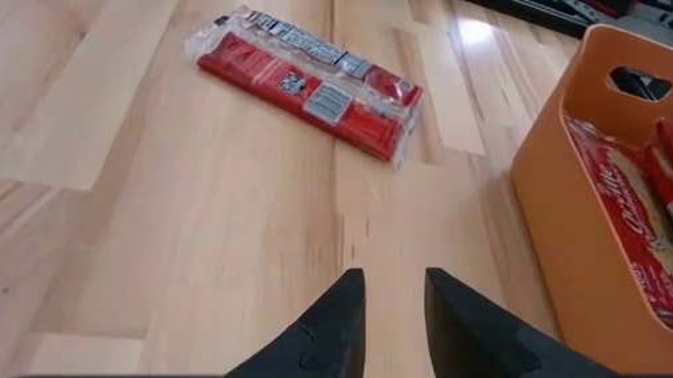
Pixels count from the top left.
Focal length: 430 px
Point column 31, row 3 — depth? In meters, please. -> 0.318 m
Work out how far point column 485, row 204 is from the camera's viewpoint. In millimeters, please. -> 320 mm
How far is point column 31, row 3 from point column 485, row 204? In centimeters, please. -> 35.4 cm
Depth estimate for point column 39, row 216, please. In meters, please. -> 0.218 m
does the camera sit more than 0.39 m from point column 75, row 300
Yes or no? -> No
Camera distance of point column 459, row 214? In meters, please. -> 0.304 m
